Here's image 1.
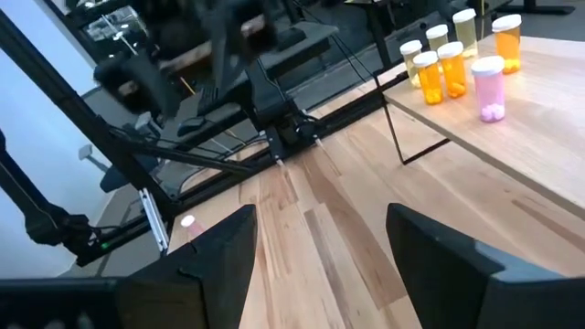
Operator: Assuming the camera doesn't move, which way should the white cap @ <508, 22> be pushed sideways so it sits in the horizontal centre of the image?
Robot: left
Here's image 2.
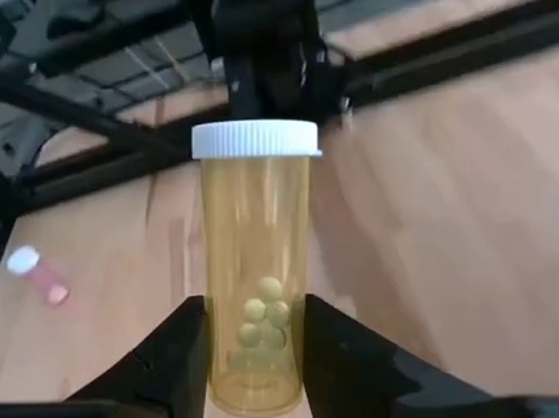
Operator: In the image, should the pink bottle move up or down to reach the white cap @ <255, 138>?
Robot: up
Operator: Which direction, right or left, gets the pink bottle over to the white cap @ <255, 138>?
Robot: right
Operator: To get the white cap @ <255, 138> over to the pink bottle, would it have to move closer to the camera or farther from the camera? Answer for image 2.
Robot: farther
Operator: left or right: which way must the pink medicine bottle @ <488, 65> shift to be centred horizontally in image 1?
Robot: left
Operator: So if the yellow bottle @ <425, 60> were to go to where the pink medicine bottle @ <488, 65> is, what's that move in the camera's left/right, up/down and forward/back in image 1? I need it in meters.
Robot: right 0.031 m, down 0.027 m, back 0.067 m
